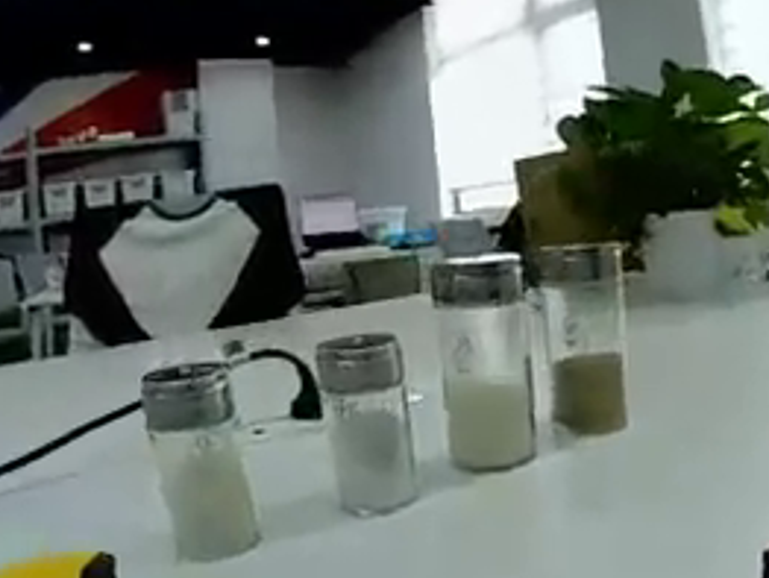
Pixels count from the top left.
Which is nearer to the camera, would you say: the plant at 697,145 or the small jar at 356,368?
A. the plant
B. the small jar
B
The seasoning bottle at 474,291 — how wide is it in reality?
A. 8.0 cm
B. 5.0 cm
B
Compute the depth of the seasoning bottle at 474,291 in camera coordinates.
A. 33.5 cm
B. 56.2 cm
A
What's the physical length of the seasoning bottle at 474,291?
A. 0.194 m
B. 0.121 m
B
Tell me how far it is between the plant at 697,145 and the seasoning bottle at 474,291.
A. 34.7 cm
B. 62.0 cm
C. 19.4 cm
B
